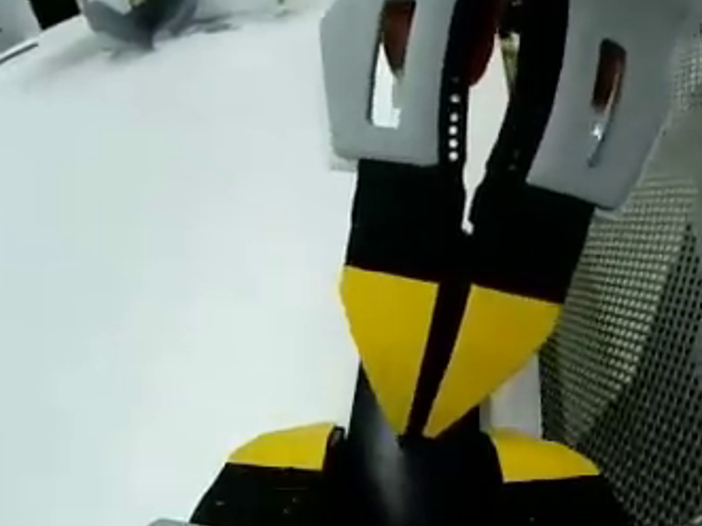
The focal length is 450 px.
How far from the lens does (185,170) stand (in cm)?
26.3

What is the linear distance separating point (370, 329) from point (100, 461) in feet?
0.366

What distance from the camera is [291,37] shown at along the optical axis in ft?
1.572

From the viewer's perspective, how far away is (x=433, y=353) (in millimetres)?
105

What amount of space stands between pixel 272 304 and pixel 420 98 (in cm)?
11.7

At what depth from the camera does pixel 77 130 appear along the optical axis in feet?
1.078

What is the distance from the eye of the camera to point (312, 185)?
24.1 centimetres

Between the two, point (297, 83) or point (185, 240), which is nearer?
point (185, 240)

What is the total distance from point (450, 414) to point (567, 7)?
0.324 feet

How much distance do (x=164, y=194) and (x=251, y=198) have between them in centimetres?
5.7

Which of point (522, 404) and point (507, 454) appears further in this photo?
point (522, 404)

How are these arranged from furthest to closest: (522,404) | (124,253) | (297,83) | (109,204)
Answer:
(297,83) → (109,204) → (124,253) → (522,404)

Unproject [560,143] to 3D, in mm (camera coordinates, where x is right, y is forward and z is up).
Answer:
(42, 81, 24)

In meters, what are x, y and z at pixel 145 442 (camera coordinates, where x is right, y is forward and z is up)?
(-0.072, 0.135, -0.062)

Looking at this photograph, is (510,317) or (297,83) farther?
(297,83)

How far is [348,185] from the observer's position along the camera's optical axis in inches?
9.41

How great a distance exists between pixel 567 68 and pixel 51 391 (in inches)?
7.99

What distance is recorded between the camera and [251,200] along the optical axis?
23.4 centimetres

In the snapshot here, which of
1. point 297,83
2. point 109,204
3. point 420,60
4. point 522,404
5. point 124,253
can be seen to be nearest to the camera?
point 420,60

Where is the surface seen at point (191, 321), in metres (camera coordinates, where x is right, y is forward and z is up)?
(-0.065, 0.174, -0.025)

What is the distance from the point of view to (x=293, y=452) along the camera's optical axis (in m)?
0.094

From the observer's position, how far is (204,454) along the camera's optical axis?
13.3 centimetres
